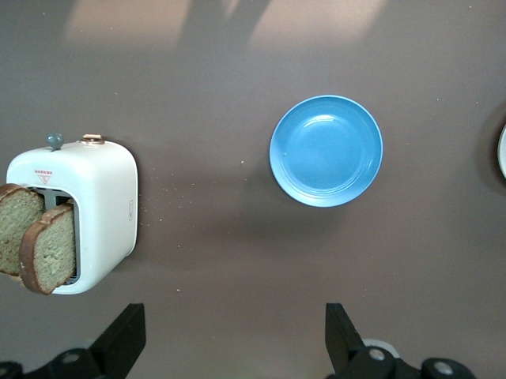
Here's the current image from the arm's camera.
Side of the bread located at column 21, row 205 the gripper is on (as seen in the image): right
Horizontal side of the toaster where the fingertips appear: right
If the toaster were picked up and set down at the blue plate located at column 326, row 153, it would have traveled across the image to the right.
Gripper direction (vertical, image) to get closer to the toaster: up.
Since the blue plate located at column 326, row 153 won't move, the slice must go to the right in the image to meet it.
